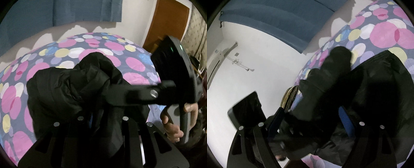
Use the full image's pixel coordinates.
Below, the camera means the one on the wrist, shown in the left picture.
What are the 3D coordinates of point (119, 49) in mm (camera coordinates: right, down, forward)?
(115, -250, 531)

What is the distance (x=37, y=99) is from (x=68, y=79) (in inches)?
3.82

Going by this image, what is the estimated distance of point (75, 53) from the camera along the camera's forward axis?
43.1cm

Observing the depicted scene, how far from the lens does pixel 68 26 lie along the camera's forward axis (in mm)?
585

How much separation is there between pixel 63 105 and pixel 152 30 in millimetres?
2317

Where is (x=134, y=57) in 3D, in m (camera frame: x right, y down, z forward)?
(0.211, -0.187, 0.501)

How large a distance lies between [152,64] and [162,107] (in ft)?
1.119

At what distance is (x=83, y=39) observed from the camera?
56.3cm

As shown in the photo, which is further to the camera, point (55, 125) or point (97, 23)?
point (97, 23)

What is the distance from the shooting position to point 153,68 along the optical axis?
0.470m

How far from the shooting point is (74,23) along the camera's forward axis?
601 millimetres

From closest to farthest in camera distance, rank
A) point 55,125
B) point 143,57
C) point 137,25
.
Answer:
point 55,125 < point 143,57 < point 137,25

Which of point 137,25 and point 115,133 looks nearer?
point 115,133

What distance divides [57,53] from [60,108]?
42.0cm

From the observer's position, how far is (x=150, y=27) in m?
1.413

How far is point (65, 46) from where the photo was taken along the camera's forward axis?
0.465 meters

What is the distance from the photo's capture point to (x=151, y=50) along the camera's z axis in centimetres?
165.0
